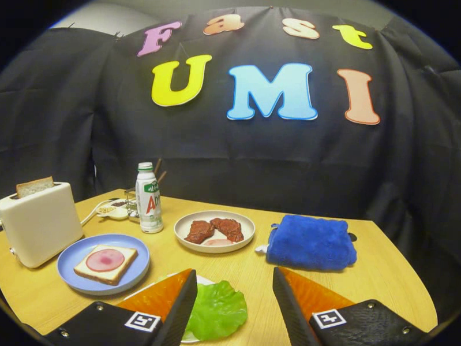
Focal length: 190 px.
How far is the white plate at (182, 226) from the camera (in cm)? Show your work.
Real span ≈ 20.3 cm
Edges: (174, 231), (254, 231)
Apparent span = 254 - 174 = 80 px
Depth = focal length × real span / apparent span = 190 × 20.3 / 80 = 48.2 cm
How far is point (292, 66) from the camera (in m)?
0.556
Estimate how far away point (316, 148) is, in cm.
62.7
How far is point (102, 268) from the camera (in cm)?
24.5
